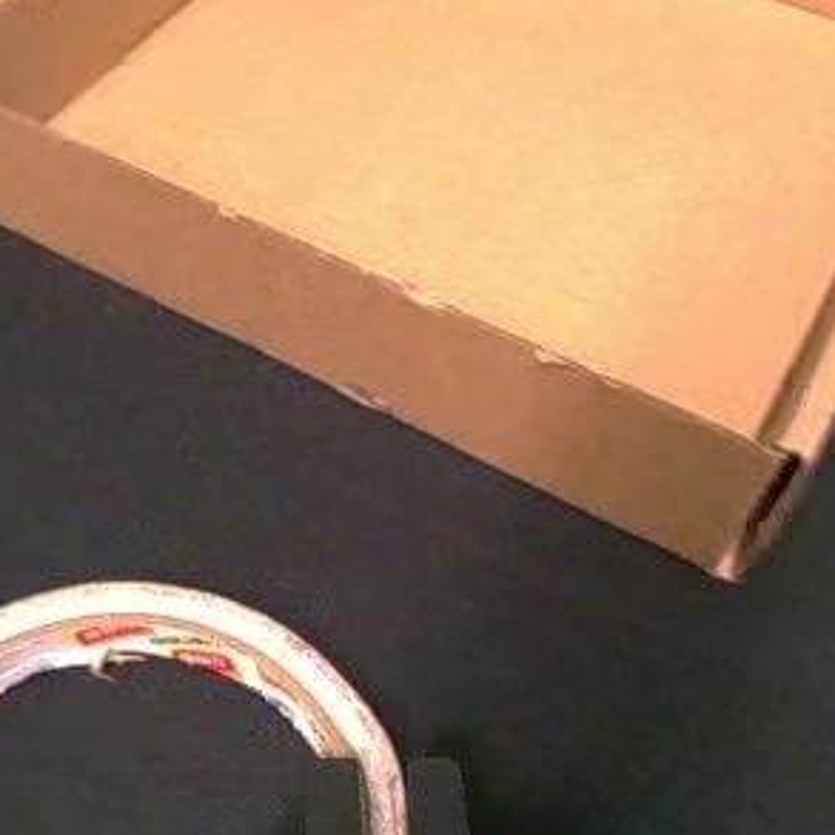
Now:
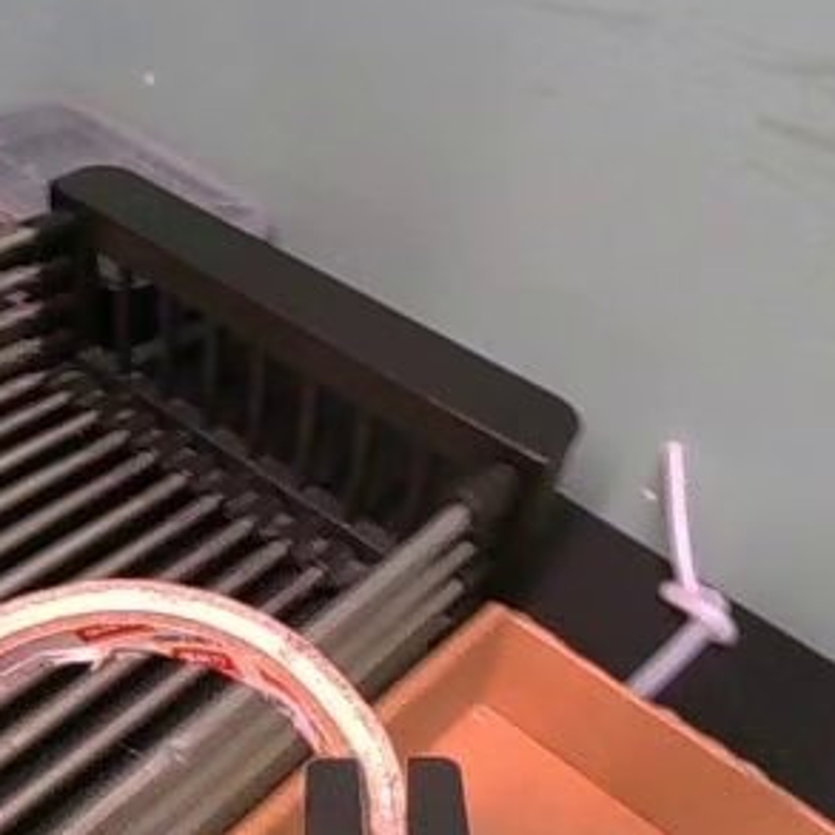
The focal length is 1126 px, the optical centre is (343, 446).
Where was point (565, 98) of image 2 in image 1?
out of view
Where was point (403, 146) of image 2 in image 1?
out of view
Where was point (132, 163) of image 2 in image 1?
out of view
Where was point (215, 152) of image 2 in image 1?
out of view
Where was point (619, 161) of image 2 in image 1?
out of view
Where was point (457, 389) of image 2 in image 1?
out of view
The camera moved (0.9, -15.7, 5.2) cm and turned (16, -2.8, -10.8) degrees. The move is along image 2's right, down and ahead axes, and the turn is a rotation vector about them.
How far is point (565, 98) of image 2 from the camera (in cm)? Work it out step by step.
Match in image 1: out of view, so can't triangulate
Depth ≈ 37.7 cm
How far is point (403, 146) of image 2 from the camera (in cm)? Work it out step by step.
Match in image 1: out of view, so can't triangulate
Depth ≈ 43.5 cm
